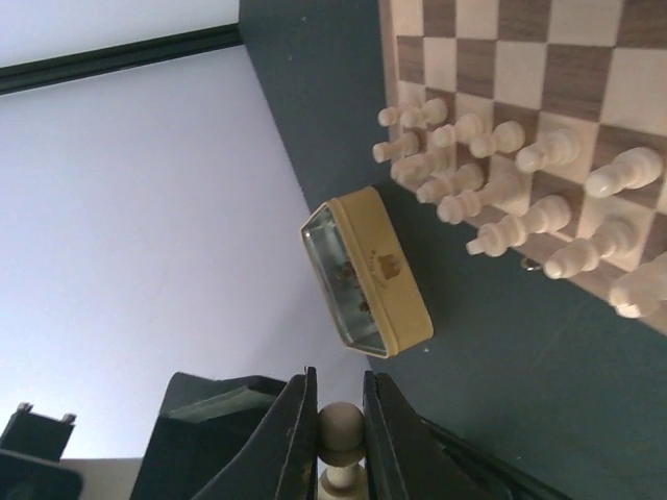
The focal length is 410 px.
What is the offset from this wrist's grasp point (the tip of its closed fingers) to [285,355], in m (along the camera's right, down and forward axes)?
(-0.084, 0.158, 0.651)

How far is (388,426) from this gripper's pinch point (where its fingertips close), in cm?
3.2

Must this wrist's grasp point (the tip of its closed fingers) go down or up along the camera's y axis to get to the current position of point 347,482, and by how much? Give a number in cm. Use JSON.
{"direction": "down", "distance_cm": 1.9}

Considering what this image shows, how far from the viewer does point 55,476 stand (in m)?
0.154

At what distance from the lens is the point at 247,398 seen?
13.4 centimetres

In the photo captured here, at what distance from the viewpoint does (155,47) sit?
74.0cm

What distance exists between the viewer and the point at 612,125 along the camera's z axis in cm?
16.5

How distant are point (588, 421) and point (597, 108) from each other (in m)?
0.211

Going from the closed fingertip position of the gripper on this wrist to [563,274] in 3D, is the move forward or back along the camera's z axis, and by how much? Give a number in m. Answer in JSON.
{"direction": "forward", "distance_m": 0.070}

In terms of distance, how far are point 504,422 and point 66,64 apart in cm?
84.8

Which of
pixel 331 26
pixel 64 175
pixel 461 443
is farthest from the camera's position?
pixel 64 175

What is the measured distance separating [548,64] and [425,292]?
0.272 meters

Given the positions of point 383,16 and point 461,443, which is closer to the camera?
point 383,16

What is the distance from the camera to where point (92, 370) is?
2.186 feet

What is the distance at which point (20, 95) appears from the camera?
691 millimetres

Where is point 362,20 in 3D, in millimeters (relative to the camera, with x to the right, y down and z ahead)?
(28, -199, 349)

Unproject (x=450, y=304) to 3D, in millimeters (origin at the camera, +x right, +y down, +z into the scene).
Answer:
(114, 50, 384)

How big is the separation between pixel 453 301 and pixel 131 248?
0.566 metres

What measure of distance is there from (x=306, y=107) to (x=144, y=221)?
0.367 meters

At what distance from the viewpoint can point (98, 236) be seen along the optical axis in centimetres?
69.5

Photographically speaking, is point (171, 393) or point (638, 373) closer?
point (171, 393)

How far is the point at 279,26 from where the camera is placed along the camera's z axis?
537 mm

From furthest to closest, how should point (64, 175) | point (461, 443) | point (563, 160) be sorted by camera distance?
1. point (64, 175)
2. point (461, 443)
3. point (563, 160)

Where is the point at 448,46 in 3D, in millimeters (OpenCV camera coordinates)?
(68, -118, 232)

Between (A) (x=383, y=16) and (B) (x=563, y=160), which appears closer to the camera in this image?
(B) (x=563, y=160)

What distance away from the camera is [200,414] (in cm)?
15.8
